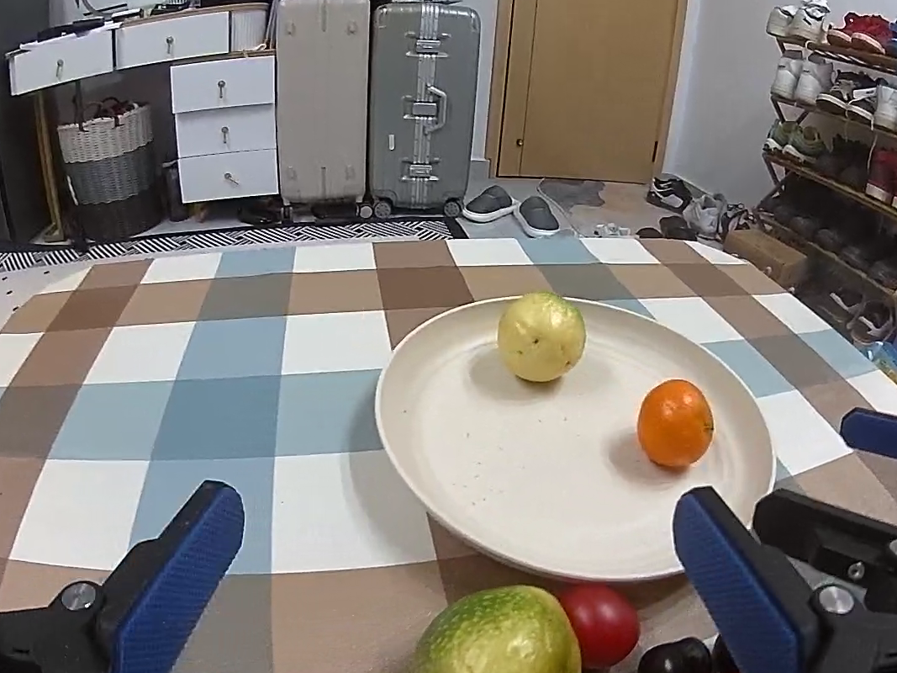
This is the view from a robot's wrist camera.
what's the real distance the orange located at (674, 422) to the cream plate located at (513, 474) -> 3.3 inches
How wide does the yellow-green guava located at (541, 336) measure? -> 2.0 inches
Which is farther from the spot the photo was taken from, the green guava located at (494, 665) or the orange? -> the orange
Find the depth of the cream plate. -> 9.6 inches
